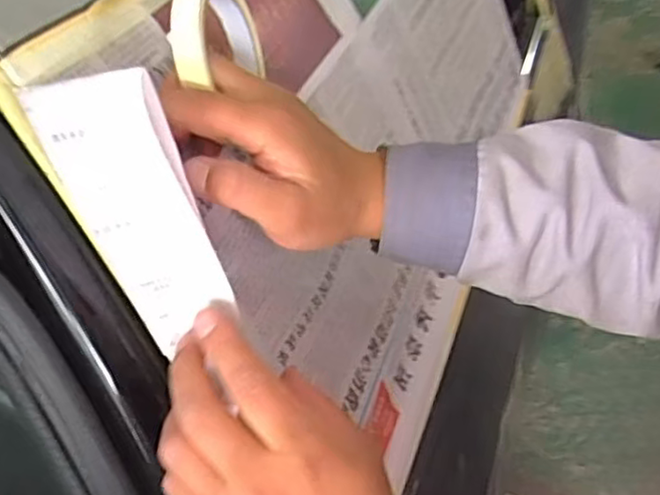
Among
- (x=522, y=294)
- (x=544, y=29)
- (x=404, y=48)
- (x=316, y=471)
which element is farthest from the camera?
(x=544, y=29)

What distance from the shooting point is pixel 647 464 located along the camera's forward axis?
162.0 centimetres

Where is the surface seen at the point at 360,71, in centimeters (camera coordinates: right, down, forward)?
(2.6, -15.0, 56.7)

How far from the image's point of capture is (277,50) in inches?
19.16

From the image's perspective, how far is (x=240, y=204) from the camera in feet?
1.098

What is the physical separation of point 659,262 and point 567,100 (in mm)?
836

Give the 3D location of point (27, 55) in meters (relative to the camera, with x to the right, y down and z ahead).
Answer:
(-0.145, -0.092, 0.320)

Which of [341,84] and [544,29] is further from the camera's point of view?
[544,29]

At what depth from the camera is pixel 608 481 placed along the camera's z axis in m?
1.595

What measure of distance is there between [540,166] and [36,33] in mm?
278

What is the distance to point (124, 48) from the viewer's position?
14.66 inches

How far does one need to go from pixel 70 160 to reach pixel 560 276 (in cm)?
27.2

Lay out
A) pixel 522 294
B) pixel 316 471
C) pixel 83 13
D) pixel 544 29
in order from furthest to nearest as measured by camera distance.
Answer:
1. pixel 544 29
2. pixel 522 294
3. pixel 83 13
4. pixel 316 471

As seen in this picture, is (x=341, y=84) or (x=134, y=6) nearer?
(x=134, y=6)

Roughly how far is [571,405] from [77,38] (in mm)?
1658

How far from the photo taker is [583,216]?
0.373 metres

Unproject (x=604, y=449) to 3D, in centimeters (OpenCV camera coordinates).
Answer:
(68.7, 50.5, 165.6)

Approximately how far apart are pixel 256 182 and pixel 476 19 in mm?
569

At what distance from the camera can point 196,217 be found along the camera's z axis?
321mm

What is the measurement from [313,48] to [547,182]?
23.6 cm

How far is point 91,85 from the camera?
0.975 feet

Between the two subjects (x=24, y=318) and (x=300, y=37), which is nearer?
(x=24, y=318)

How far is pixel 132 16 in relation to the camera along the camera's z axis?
1.263 ft
